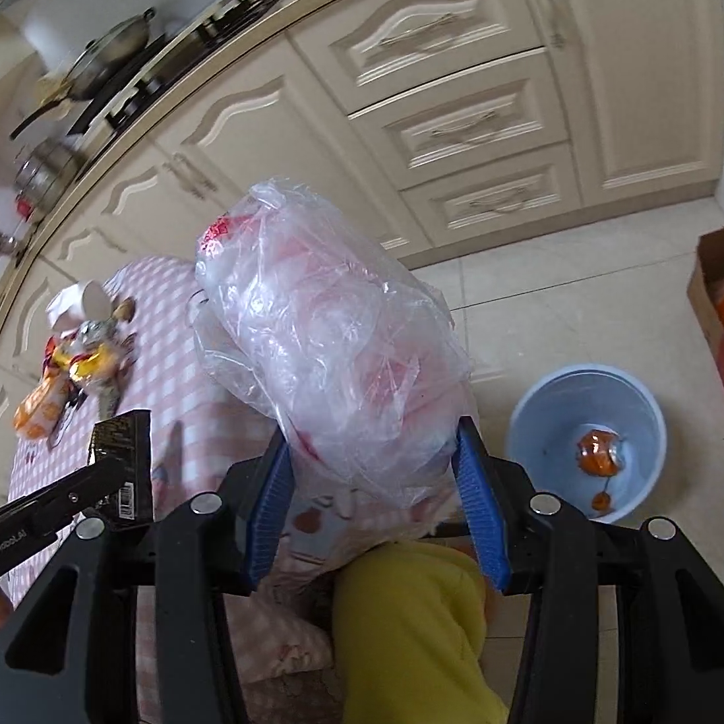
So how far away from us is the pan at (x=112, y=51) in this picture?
74.5 centimetres
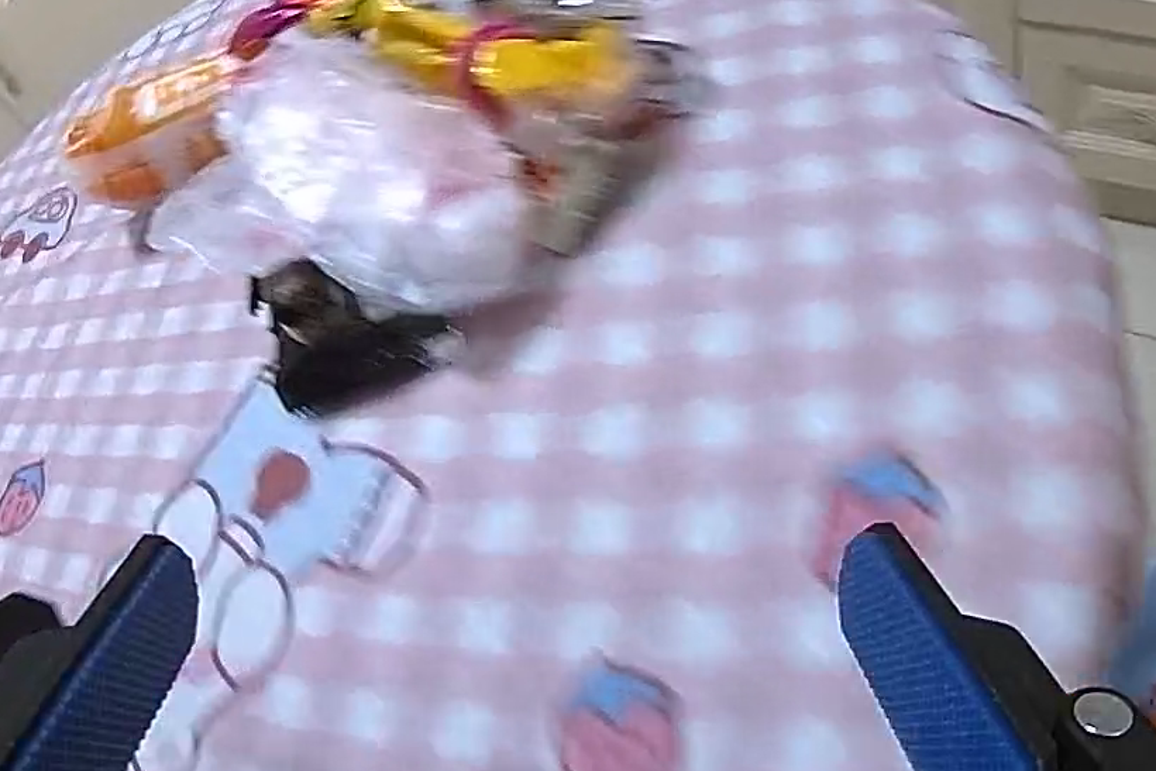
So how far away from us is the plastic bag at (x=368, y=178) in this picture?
21.4 centimetres
